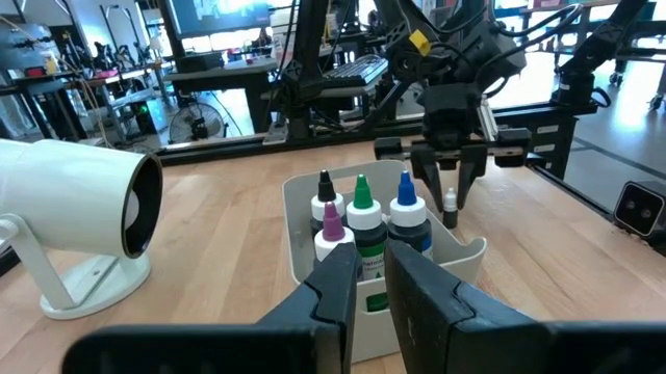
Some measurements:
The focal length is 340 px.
The large white cup at pixel [72, 197] appears at a camera distance of 287 mm.
Pixel [76, 298] appears at a camera distance of 336 mm.
Pixel [198, 317] appears at a camera distance of 316 mm.
